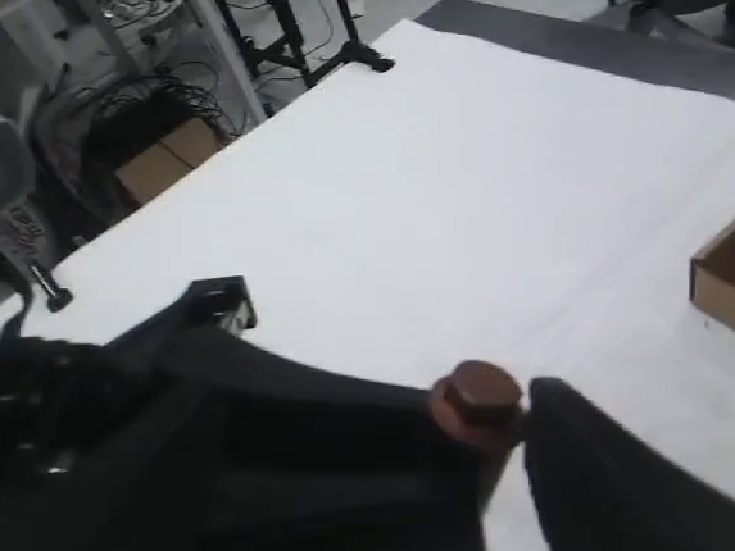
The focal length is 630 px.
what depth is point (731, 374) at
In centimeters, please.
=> The camera is 34.3 cm from point (731, 374).
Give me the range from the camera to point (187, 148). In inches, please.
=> Its depth is about 73.3 in.
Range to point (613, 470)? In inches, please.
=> Roughly 3.2 in.
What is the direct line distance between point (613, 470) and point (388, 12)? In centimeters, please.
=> Around 252.8 cm, point to point.
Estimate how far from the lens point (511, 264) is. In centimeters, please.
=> About 43.9 cm from the camera.
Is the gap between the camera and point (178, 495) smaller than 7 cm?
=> no
